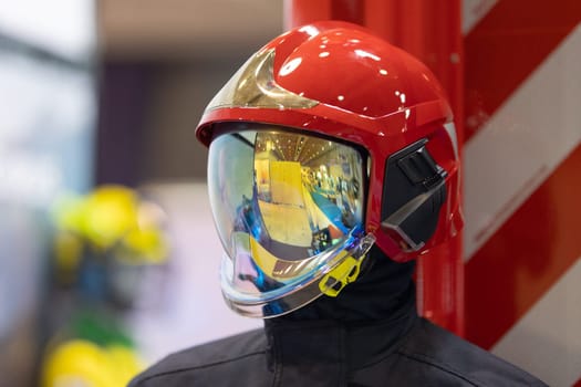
Would you mind estimating how wide the clear face shield is in metres? Roughly is fine. Number only.
=> 0.2
Tell me how wide the red firefighter helmet is. Answer in metres. Roughly is fine. Number only.
=> 0.3
How far apart are the black collar seen at [350, 320] and the helmet shell seen at [360, 110] in real space, point to point in metres? Roughly is fine. Number only.
=> 0.2
